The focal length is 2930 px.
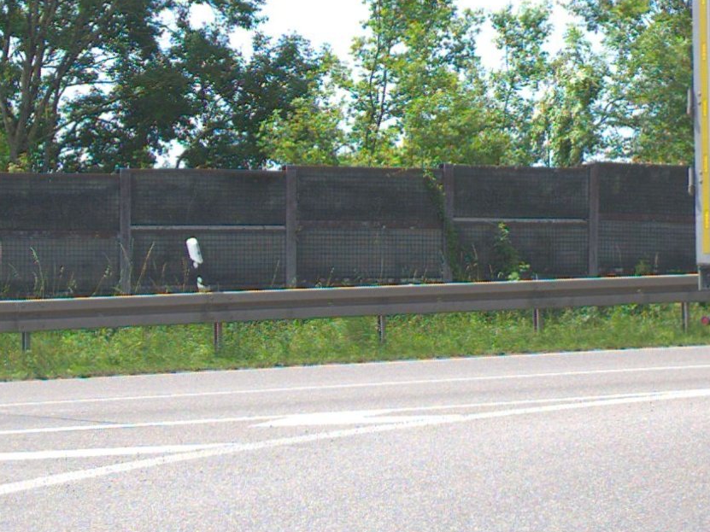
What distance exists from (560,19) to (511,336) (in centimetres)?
699

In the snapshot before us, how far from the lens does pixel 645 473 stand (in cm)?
1629

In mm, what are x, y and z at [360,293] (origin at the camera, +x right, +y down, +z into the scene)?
(57, 285, 30398)

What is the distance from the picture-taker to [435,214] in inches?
1282

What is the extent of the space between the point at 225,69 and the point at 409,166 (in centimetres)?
682

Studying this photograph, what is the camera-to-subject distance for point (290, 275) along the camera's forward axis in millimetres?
31683

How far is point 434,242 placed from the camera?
32.6 meters

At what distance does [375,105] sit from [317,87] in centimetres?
393

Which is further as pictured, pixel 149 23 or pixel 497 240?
pixel 149 23

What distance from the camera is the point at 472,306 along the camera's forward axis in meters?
31.1

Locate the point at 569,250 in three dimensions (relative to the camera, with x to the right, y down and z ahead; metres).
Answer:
(2.45, -0.17, 33.52)

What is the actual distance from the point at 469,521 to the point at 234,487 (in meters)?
2.17

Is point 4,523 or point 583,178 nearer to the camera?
point 4,523

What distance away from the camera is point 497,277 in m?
32.9

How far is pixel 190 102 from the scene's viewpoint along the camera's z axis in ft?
145

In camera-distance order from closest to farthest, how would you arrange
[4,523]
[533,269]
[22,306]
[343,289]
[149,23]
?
[4,523], [22,306], [343,289], [533,269], [149,23]

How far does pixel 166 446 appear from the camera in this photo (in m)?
18.5

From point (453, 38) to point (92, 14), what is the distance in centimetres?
1400

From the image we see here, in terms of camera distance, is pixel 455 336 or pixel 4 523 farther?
pixel 455 336

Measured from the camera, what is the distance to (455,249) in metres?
32.8

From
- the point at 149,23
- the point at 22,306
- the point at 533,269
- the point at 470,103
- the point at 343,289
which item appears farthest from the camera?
the point at 149,23

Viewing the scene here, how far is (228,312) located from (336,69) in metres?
13.7

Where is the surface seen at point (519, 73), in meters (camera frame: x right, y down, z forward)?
(2.08, -2.40, 36.91)
